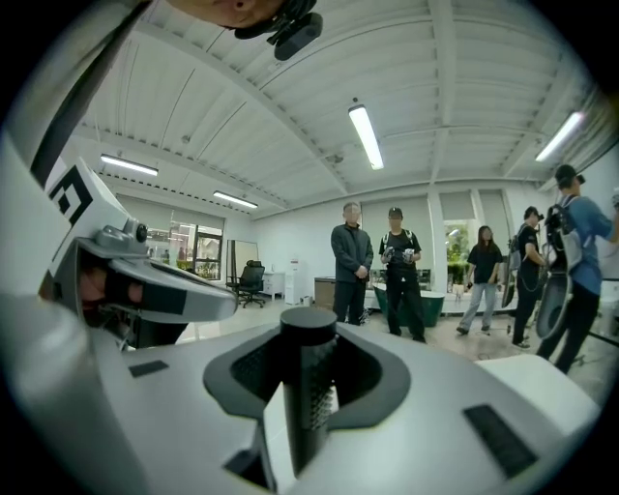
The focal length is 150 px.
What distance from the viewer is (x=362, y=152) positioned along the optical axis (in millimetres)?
2051

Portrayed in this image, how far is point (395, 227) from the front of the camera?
60.36 inches

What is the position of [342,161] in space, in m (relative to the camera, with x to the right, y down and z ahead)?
(0.546, -1.566, 2.334)

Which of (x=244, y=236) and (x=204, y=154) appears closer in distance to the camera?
(x=204, y=154)

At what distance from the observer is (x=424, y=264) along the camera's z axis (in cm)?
250.7

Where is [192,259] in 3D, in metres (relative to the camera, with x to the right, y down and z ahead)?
(-3.607, 0.285, 3.718)

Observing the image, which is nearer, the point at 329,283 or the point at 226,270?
the point at 329,283

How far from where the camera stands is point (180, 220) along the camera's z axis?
133.21 inches

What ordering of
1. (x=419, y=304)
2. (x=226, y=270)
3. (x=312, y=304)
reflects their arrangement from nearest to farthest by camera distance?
(x=419, y=304)
(x=312, y=304)
(x=226, y=270)

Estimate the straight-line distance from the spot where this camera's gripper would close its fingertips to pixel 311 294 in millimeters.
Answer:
3640

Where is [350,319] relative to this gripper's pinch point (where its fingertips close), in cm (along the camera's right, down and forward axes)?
(43.1, 71.1, 138.9)

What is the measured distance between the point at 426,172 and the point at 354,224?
2269mm

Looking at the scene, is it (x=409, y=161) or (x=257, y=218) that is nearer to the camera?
(x=409, y=161)

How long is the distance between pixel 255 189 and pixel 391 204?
122.57 inches

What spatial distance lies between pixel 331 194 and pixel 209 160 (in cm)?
265.1

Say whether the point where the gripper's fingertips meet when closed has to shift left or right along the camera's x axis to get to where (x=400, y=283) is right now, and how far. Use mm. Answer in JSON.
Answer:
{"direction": "right", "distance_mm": 1037}

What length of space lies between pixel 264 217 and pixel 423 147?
4.568 metres

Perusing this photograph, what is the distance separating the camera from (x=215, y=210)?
13.263 feet

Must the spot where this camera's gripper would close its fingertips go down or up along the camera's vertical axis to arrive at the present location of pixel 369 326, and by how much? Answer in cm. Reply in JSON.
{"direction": "down", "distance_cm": 116.4}

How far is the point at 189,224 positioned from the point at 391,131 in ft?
17.353

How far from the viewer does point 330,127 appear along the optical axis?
1608 mm

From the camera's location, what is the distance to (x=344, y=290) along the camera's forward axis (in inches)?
54.89

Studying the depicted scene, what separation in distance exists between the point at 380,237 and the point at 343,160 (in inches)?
68.59

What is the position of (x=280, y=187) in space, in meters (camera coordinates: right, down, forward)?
(-0.748, -1.479, 3.224)

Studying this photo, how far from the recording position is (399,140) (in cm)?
167.5

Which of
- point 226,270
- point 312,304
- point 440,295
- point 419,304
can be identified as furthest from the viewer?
point 226,270

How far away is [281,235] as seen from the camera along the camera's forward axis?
168.76 inches
